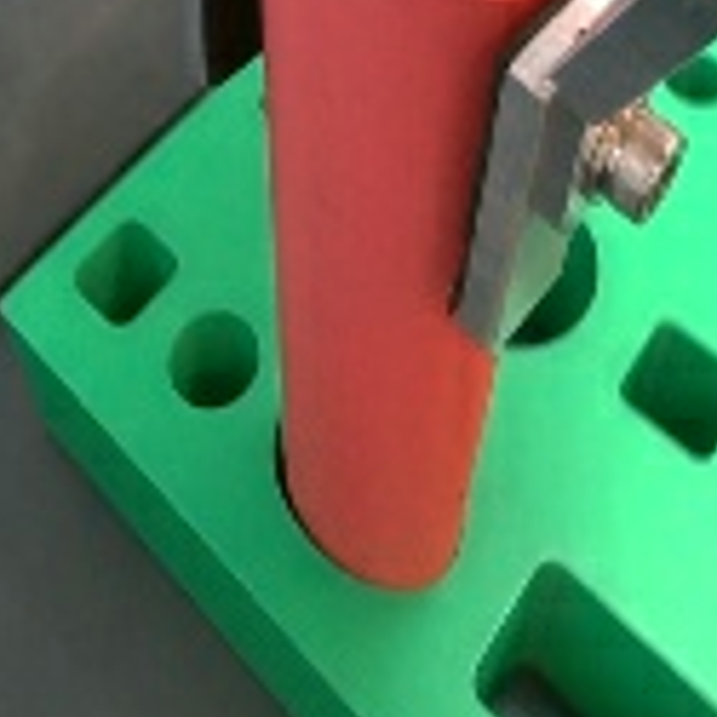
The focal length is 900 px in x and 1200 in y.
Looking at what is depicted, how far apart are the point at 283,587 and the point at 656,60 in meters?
0.150

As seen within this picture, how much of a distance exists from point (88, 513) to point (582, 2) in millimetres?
223

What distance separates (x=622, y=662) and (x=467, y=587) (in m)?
0.042

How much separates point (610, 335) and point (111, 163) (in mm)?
201

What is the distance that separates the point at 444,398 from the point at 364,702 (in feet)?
0.230

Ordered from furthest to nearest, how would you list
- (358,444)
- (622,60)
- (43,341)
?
(43,341) → (358,444) → (622,60)

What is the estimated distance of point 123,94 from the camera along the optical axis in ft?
1.166

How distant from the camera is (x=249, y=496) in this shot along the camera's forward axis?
23.7cm

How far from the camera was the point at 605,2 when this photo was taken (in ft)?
0.373

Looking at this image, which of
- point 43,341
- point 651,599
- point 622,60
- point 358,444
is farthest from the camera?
point 43,341

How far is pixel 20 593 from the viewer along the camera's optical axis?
0.278 metres

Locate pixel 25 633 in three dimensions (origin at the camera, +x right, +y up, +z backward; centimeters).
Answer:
(-10.3, -6.4, -27.2)

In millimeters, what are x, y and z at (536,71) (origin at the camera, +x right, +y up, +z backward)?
(21, 26, -109)

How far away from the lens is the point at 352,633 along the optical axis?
0.220m

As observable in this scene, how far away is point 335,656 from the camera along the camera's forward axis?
0.715ft

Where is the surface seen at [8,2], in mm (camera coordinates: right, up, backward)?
(-131, 100, -327)

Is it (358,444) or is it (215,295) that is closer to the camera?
(358,444)

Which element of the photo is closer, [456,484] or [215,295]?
[456,484]

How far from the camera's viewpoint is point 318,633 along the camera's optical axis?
8.68 inches

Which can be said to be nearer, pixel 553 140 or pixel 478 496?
pixel 553 140

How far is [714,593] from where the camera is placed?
0.737 ft

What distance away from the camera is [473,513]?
0.235m

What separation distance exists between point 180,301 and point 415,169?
0.150 meters
